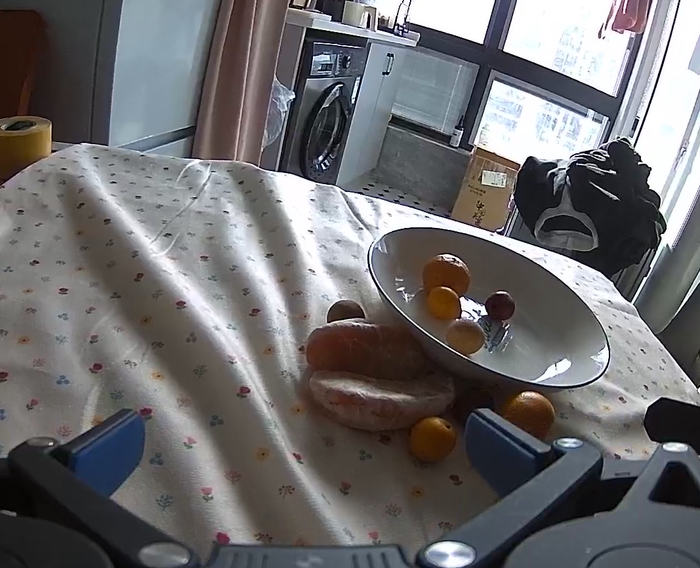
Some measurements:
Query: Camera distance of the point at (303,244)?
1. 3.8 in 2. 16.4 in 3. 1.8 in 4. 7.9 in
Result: 2
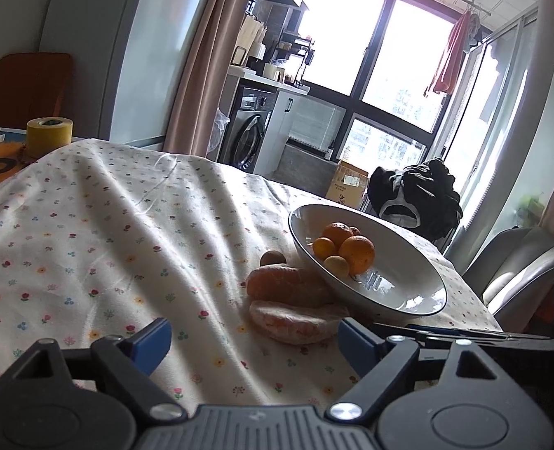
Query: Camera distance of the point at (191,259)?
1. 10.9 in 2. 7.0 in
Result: 1
